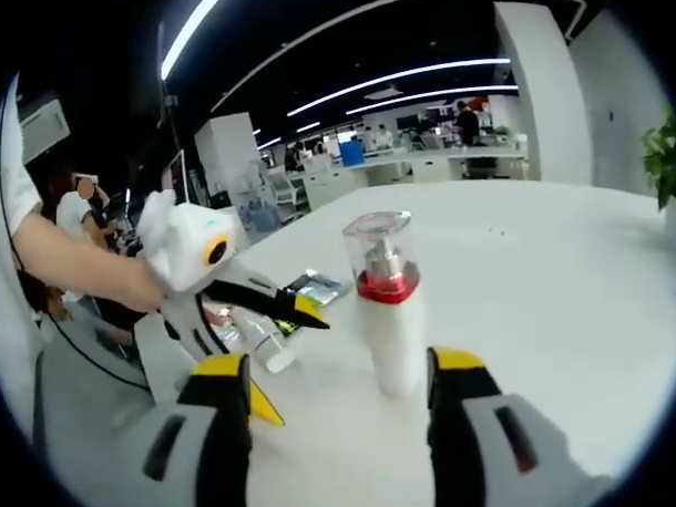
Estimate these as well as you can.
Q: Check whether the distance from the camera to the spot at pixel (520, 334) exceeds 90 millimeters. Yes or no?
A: yes
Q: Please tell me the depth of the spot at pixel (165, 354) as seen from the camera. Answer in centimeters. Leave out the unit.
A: 30.2
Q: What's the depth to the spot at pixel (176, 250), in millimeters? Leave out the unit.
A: 138
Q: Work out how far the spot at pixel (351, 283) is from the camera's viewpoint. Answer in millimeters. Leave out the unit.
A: 390
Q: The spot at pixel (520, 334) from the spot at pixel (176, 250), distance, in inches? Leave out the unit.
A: 13.4
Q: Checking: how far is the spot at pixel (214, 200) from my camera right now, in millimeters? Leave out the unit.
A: 4135
